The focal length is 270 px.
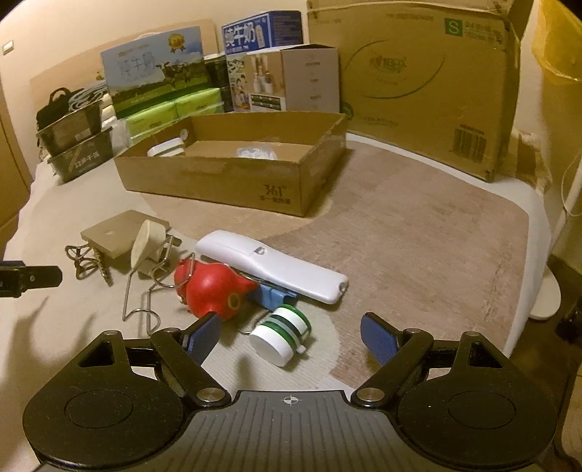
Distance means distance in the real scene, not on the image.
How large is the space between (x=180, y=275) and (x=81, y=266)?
0.169 metres

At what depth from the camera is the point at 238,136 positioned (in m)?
0.493

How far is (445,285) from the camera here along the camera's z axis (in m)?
0.212

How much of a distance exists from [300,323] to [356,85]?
1.490 ft

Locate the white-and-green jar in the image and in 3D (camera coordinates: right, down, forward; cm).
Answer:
(282, 334), at (-0.5, 5.2, 16.5)

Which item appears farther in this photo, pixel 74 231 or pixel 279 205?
pixel 74 231

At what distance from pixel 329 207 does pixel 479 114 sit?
27.9cm

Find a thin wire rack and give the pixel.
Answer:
(148, 305)

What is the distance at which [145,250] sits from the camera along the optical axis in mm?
227

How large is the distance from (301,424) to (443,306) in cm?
19.2

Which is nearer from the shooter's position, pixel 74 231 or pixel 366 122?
pixel 74 231

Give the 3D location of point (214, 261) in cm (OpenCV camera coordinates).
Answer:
(-7.5, 0.9, 25.8)

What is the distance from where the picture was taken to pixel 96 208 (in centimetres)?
37.4

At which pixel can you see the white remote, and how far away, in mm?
(269, 265), 228 mm

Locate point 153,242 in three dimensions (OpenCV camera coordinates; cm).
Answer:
(-12.7, -0.9, 23.0)

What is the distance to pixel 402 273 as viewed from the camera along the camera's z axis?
0.228 meters

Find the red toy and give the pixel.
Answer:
[211,287]

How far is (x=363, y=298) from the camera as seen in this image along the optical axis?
0.214m

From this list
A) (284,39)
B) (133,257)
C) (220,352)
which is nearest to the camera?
(220,352)

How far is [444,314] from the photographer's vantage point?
190 mm

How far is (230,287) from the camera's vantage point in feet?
0.620
